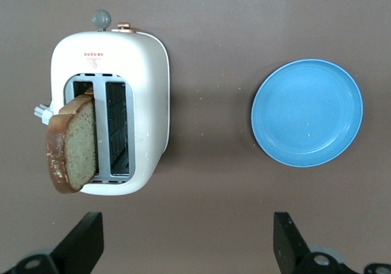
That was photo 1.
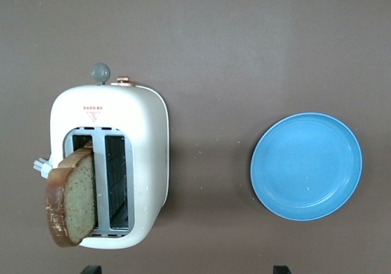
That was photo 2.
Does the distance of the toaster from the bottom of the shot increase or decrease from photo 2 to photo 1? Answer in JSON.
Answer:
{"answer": "increase"}
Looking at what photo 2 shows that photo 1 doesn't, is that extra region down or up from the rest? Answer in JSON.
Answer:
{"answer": "up"}
